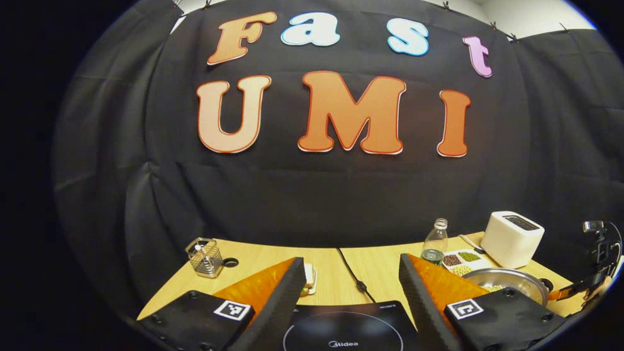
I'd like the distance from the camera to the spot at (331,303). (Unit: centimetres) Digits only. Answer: 40.4
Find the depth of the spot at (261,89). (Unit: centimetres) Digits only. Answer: 66.3
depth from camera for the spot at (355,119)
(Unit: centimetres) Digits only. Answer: 64.7
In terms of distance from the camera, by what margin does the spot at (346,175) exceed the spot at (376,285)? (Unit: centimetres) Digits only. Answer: 22.8
